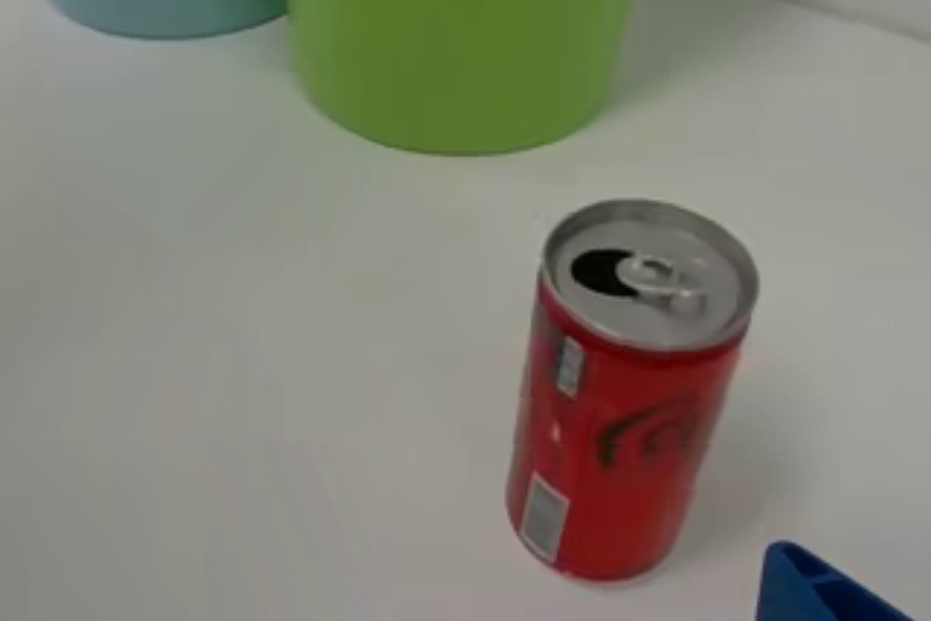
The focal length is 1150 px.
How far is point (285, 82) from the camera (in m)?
0.524
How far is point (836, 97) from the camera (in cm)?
51.2
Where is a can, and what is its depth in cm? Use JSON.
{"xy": [633, 346], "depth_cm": 26.2}
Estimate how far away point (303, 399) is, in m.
0.382
